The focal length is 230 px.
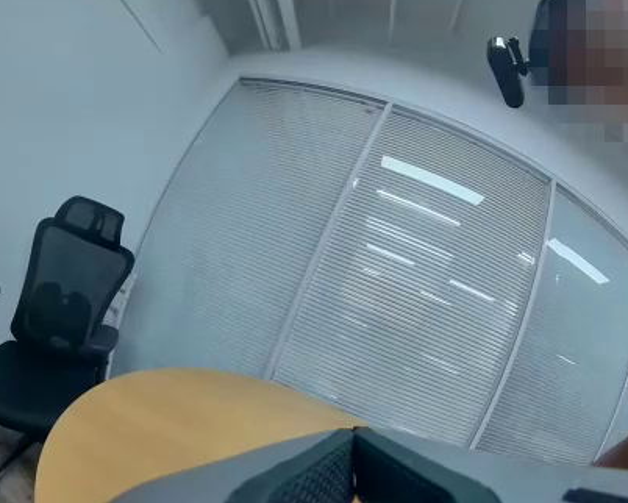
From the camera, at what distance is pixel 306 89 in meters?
1.468

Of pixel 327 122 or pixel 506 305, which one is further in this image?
pixel 327 122

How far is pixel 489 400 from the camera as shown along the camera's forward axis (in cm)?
78.9

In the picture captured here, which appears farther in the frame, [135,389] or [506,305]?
[506,305]

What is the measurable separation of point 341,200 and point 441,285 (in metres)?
0.640

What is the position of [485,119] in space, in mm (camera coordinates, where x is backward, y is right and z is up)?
(-1210, 1018, 889)

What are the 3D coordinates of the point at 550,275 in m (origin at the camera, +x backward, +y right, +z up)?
(-0.894, 1.251, -0.060)

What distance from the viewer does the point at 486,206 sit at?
1.059 m

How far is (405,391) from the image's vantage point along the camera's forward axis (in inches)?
35.14

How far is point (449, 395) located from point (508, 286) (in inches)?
24.69

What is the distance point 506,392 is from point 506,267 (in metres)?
0.642

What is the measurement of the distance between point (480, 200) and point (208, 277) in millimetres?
1496

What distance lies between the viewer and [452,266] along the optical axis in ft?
3.317

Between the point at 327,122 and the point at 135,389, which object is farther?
the point at 327,122

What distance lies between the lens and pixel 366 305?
1037 mm

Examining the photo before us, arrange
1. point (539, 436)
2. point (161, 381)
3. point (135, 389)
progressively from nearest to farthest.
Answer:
point (135, 389) → point (161, 381) → point (539, 436)

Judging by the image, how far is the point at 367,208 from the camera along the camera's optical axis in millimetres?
1164

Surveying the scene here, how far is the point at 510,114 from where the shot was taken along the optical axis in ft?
3.942

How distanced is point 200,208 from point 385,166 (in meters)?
1.049

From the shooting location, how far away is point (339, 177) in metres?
1.249

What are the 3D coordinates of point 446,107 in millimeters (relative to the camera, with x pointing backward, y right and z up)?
(-1268, 770, 938)

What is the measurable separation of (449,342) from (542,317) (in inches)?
22.31

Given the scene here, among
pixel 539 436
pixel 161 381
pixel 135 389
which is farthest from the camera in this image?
pixel 539 436
